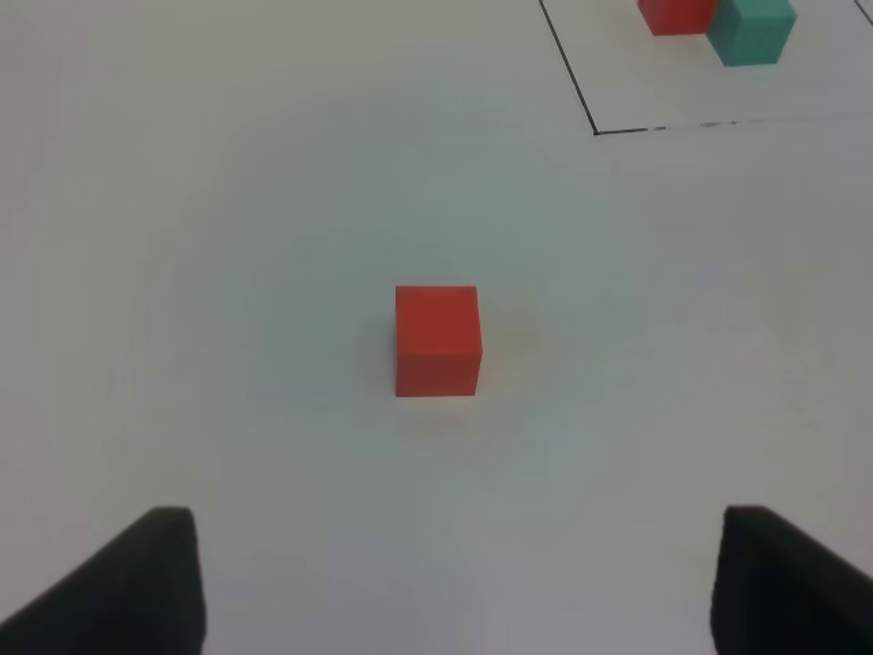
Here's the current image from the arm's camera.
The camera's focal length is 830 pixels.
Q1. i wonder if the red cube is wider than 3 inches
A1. No.

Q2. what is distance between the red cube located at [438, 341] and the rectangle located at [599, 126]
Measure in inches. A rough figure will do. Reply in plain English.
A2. The segment joining the red cube and the rectangle has a length of 8 inches.

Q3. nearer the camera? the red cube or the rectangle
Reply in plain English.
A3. Measured from the camera, the closer of the red cube and the rectangle is the red cube.

